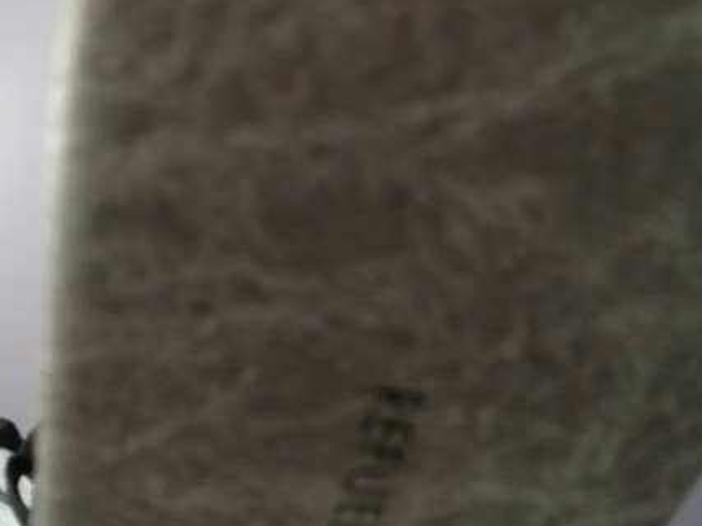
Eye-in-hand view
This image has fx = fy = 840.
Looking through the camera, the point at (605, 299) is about 2.6 inches away.
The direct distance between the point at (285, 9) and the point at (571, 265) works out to 1.2 inches.
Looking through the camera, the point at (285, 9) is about 2.0 inches away.
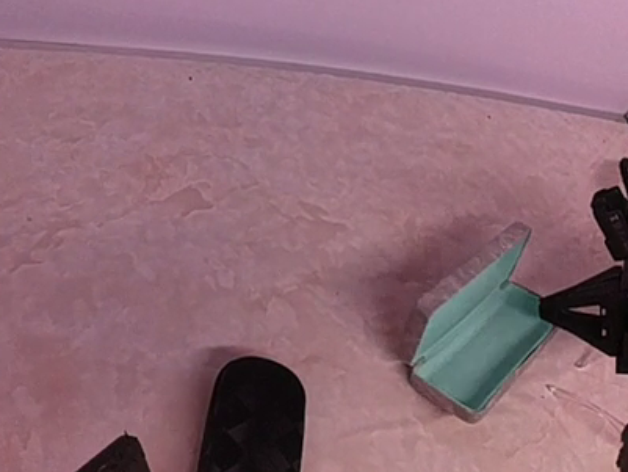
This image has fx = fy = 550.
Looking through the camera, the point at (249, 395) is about 13.7 inches away.
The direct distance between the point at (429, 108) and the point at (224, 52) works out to 10.2 inches.
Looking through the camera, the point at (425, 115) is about 25.5 inches away.
